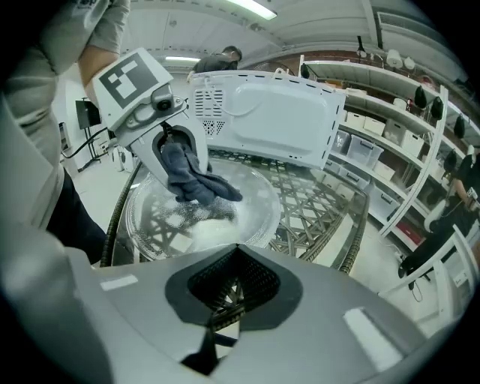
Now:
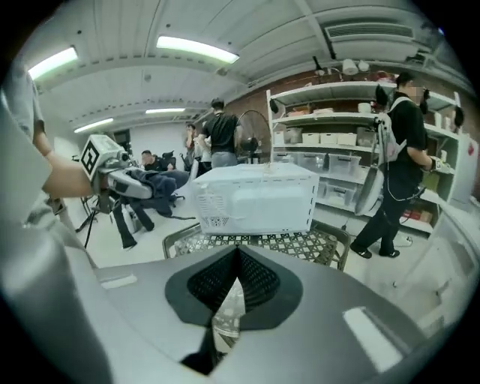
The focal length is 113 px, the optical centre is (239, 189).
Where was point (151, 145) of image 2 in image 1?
hidden
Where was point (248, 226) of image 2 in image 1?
[248, 134]
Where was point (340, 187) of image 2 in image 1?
[354, 174]
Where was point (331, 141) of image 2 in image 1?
[357, 123]
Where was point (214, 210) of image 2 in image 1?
[210, 109]
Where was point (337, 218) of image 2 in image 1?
hidden
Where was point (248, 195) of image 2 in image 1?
[256, 88]
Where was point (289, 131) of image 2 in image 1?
hidden
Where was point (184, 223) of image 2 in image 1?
hidden
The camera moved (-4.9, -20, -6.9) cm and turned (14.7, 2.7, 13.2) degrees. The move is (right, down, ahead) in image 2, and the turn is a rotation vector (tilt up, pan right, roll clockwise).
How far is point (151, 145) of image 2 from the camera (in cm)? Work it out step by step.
Match in image 1: hidden, so can't triangulate
Estimated depth: about 364.4 cm
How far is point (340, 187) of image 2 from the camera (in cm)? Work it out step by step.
Match in image 1: (354, 174)
Lens distortion: too large to triangulate
Estimated depth: about 123.4 cm
